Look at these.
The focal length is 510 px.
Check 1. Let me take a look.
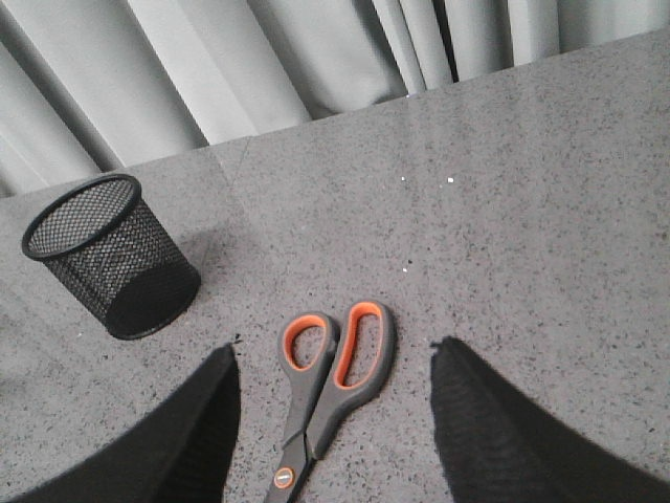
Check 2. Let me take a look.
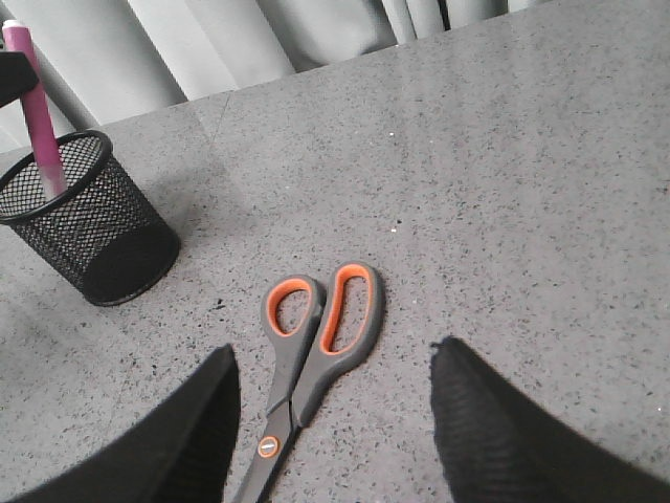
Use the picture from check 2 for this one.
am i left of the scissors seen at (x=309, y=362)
No
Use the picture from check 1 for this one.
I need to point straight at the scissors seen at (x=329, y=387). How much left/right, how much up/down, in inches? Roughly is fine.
The gripper is lined up with the scissors seen at (x=329, y=387) once it moves 0 inches left and 4 inches down.
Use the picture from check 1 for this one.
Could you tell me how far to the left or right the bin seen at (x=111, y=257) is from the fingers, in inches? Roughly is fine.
Lining my fingers up with the bin seen at (x=111, y=257) takes a sideways move of 6 inches left.
